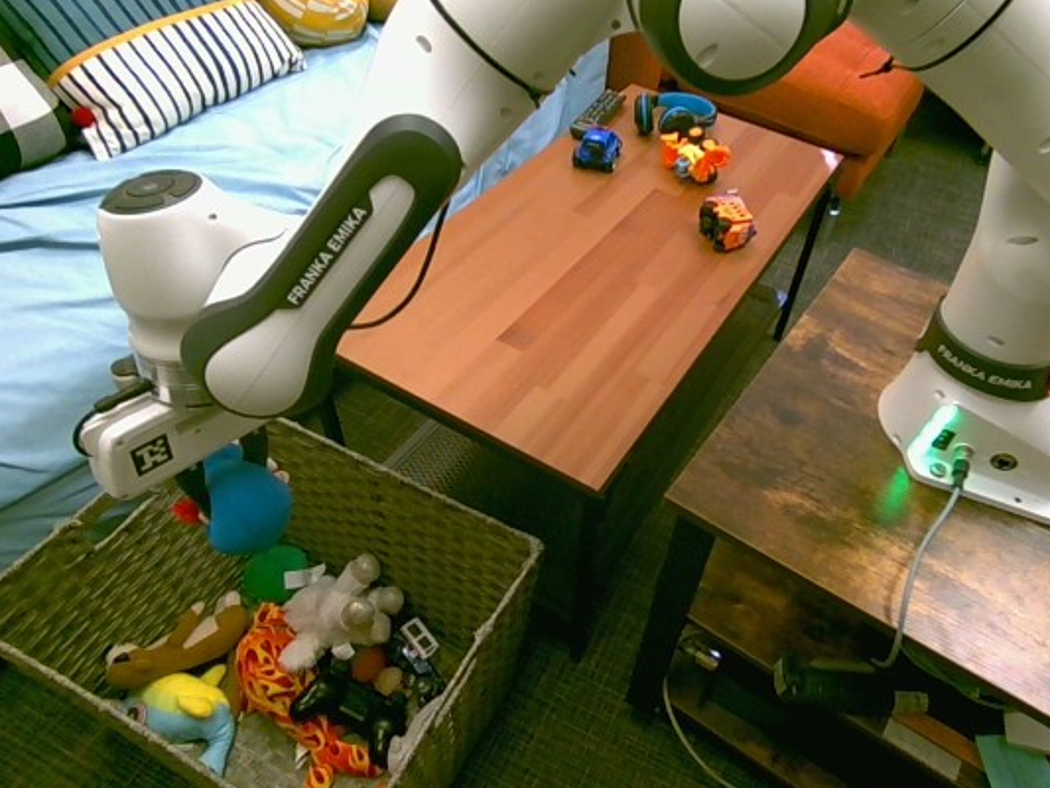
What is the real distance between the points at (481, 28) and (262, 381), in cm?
27.0
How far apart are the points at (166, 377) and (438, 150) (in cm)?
31.7
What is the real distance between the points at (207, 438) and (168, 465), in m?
0.04
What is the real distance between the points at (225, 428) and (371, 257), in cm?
30.2
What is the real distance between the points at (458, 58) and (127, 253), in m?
0.28
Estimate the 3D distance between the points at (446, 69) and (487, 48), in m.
0.03
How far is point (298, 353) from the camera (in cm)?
52.4
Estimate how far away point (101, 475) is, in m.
0.64
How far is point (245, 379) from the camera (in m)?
0.52
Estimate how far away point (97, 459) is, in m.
0.63
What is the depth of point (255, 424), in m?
0.73
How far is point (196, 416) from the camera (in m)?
0.67
